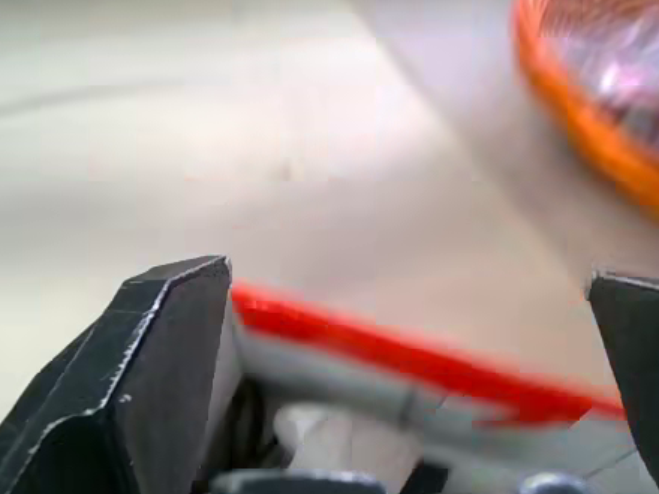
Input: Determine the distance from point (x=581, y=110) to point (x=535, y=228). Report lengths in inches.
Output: approximately 2.5in
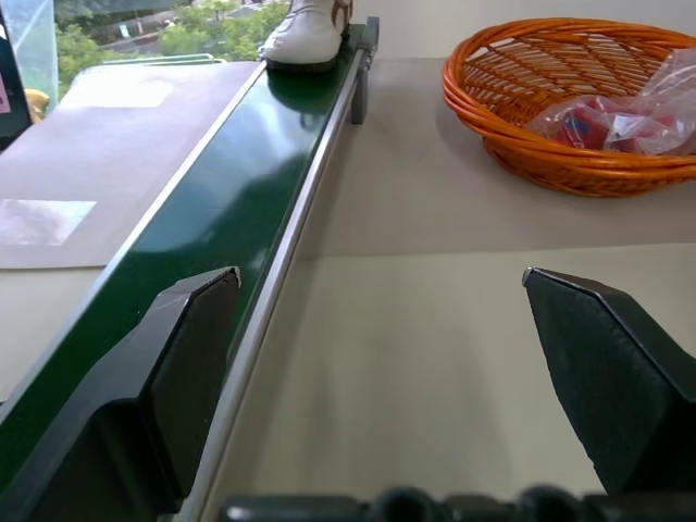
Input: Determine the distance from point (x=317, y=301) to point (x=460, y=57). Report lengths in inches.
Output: approximately 11.1in
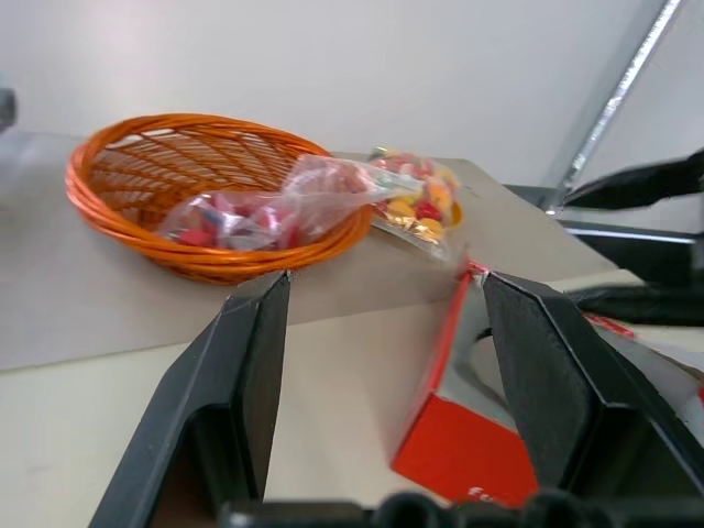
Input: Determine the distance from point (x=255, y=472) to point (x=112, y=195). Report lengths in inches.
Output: approximately 15.3in
